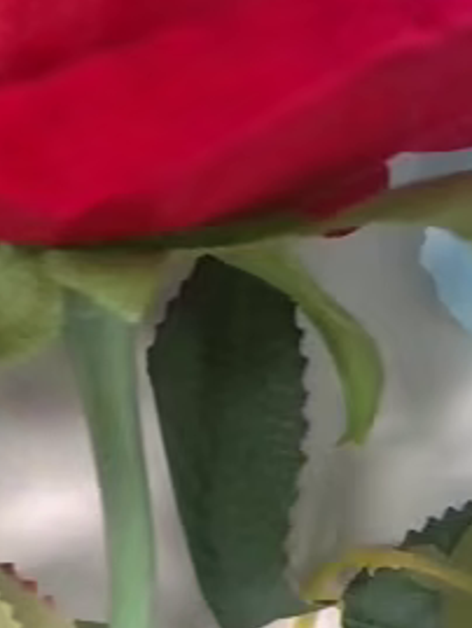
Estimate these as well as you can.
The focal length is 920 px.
range to pixel (12, 468) (inches): 4.3
range to pixel (162, 603) (inches): 4.8
pixel (162, 603) ↔ pixel (316, 433) distance (inches): 1.2
pixel (260, 496) depth (from camera) (inches): 4.6
estimated depth of pixel (234, 619) (inches): 4.7
measured depth of pixel (349, 463) (inches): 4.8
pixel (349, 463) to pixel (307, 554) straight line (inches): 0.5
camera depth of pixel (307, 554) (inches): 4.8
